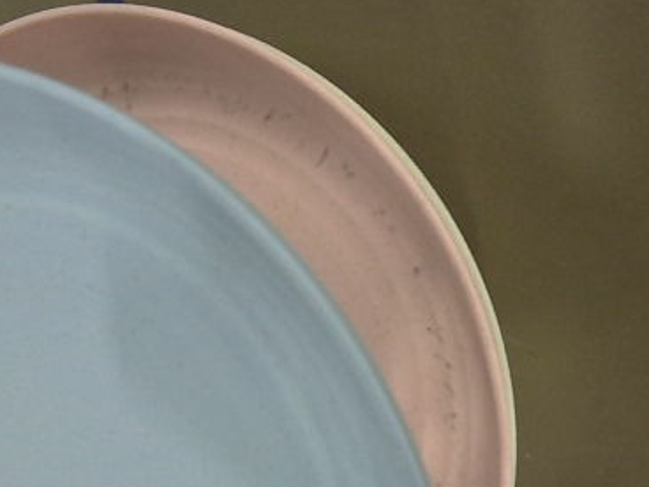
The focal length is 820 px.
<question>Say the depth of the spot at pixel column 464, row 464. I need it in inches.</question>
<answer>8.7</answer>
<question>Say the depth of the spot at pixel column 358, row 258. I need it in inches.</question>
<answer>8.9</answer>
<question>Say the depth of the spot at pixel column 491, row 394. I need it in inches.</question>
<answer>8.3</answer>
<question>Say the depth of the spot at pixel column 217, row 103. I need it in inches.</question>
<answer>9.0</answer>
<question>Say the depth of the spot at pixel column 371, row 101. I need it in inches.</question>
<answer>9.1</answer>
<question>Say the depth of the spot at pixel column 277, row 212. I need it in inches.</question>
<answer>9.2</answer>
